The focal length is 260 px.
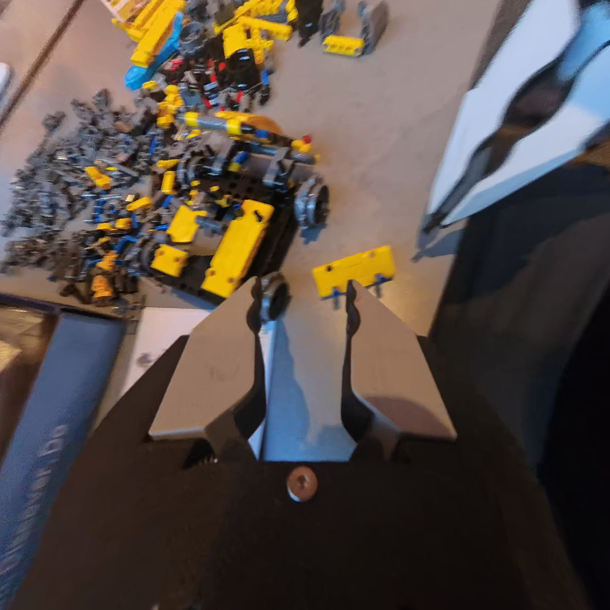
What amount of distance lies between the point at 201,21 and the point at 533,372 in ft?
1.70

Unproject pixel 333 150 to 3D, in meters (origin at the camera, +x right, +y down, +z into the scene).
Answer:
(0.026, -0.139, 0.229)

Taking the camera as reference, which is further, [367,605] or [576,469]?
[576,469]

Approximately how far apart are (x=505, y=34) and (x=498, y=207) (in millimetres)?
182

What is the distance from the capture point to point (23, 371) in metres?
0.17

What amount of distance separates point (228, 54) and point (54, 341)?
0.32 meters

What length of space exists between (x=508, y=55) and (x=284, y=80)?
0.21m

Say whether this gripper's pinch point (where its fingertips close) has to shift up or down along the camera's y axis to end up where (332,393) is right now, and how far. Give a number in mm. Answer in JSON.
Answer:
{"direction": "down", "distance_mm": 79}

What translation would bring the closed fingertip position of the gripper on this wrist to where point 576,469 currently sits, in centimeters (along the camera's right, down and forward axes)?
(19.9, 13.5, 3.5)

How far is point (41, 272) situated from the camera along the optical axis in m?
0.27

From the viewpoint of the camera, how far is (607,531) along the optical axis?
16.7cm

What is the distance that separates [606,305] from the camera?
215mm

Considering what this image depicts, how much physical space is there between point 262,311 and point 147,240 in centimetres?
11.7

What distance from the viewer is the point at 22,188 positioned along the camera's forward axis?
296mm

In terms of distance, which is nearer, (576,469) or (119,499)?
(119,499)

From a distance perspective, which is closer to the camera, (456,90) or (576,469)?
(576,469)

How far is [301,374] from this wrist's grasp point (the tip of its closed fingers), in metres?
0.08

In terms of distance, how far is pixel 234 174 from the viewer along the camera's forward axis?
20.7 centimetres

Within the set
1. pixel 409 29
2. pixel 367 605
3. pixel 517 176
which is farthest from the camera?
pixel 409 29

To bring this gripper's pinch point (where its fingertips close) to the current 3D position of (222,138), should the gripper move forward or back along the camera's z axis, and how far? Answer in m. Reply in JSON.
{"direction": "forward", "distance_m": 0.089}

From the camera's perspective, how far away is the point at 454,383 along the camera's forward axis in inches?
2.93

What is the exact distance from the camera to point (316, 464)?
0.05 meters

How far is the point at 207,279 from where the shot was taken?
18.1cm

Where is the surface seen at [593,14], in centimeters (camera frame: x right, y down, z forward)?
(13.7, -13.8, 12.2)

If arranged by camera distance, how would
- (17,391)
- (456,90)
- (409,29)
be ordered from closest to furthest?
1. (17,391)
2. (456,90)
3. (409,29)

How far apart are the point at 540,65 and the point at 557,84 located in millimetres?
48

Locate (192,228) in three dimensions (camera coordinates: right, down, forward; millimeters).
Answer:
(-85, -58, 192)
